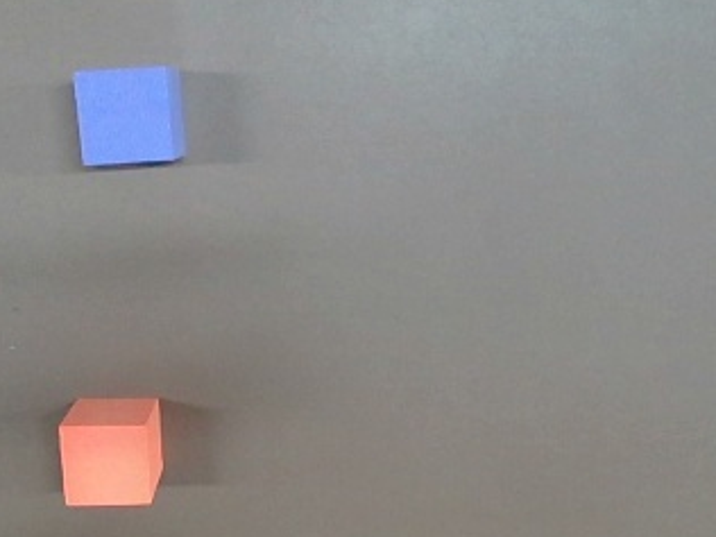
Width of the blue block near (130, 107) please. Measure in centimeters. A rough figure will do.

7 cm, roughly.

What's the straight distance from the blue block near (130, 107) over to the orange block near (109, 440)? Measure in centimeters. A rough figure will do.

Around 23 cm.

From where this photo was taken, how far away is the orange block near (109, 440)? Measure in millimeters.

That's 618 mm.

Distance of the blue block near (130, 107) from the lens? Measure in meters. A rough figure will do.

Its depth is about 0.57 m.

